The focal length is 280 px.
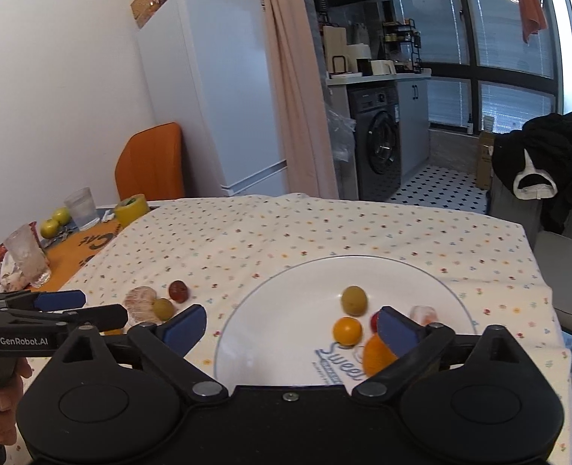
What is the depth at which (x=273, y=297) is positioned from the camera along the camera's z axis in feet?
0.868

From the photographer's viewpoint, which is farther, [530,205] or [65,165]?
[65,165]

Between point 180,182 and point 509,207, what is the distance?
1310 millimetres

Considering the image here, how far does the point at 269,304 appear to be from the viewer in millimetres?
261

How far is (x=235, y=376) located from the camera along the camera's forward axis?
0.198 m

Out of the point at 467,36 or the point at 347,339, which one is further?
the point at 467,36

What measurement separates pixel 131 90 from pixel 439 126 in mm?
2533

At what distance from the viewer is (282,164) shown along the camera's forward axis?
1.251 metres

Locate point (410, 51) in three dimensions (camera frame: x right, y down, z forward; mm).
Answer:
(1143, -1693, 2012)

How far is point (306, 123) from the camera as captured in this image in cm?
118.1

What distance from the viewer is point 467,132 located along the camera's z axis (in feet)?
6.725

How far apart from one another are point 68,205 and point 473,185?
8.451ft

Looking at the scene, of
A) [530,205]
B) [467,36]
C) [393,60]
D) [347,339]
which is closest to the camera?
[347,339]

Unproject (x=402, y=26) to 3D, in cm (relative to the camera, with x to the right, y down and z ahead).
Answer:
(106.1, -191.9, 190.5)

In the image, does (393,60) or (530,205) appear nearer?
(530,205)

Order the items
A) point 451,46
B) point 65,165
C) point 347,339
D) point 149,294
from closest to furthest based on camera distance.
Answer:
point 347,339 < point 149,294 < point 65,165 < point 451,46

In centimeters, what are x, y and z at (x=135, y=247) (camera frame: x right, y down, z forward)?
(-28.0, 2.7, 47.0)

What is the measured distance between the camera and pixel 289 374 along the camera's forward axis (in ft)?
0.703

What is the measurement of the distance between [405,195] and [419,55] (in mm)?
1397

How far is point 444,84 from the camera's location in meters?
2.032

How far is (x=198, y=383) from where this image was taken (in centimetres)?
5.6

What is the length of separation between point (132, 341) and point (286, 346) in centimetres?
18.5

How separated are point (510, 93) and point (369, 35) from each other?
1.415m
